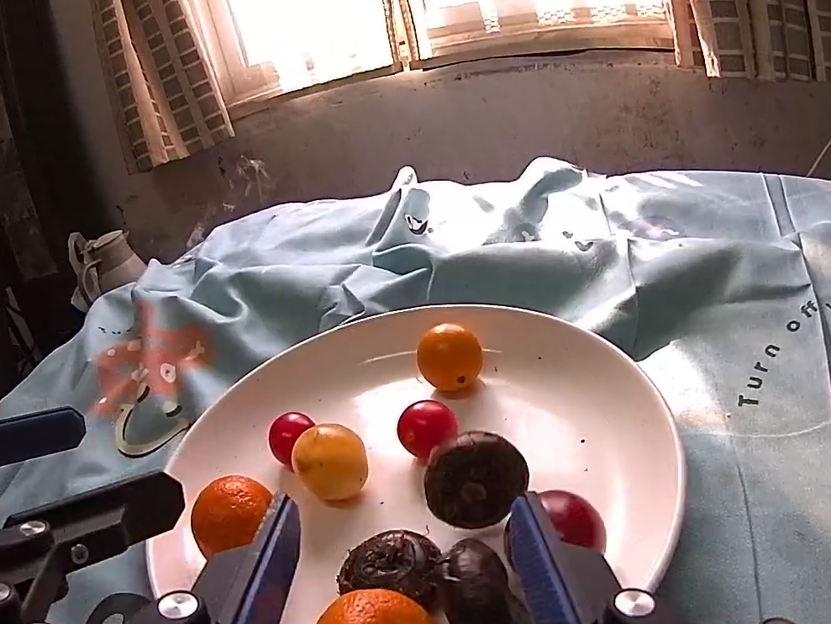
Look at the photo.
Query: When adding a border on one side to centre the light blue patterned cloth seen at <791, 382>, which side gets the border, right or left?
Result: right
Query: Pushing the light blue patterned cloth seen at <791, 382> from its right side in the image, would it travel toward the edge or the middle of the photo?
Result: the middle
